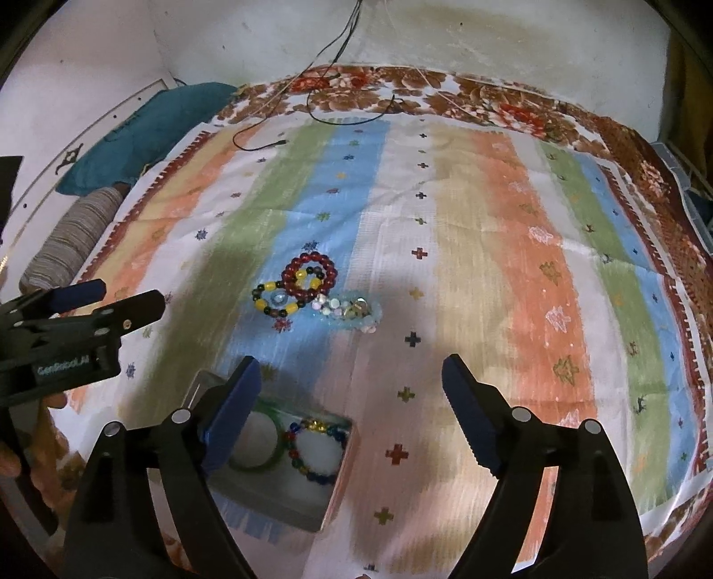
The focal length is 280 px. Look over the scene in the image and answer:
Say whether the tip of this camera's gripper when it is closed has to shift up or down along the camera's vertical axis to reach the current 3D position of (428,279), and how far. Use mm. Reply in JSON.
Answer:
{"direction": "up", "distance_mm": 50}

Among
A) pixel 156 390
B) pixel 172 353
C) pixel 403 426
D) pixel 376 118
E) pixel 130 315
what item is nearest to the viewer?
pixel 130 315

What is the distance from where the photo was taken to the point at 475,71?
0.622 m

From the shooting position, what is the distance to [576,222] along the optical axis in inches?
14.20

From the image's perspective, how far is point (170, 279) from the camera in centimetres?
33.8

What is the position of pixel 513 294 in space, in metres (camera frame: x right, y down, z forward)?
(0.188, 0.004, 0.291)

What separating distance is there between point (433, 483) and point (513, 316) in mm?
199

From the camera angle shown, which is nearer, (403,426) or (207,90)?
(403,426)

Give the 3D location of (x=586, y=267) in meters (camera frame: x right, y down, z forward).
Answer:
(0.350, -0.037, 0.305)

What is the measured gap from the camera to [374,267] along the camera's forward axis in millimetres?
325

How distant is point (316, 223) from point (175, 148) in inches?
25.22

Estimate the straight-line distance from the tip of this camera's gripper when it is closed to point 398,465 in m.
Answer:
0.139

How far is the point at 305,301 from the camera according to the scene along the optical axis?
31.0 cm

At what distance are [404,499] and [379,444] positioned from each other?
0.190ft

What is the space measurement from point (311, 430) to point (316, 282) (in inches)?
6.59

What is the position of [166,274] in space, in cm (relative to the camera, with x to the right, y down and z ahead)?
(-28.9, -2.6, 34.5)

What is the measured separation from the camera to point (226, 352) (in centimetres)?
27.5

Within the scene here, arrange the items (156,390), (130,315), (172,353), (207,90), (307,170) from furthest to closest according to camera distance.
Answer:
(207,90)
(307,170)
(172,353)
(156,390)
(130,315)

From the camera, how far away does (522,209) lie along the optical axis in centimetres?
37.5

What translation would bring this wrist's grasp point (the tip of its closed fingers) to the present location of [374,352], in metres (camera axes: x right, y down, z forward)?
(0.017, 0.024, 0.140)

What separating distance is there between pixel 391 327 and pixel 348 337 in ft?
0.149

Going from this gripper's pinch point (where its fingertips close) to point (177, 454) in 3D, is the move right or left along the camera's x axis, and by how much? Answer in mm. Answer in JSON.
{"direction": "left", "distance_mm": 51}

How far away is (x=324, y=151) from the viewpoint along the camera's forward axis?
19.66 inches

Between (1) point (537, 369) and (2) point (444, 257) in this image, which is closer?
(1) point (537, 369)

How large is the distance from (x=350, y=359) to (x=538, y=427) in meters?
0.214

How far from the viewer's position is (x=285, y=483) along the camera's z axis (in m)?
0.197
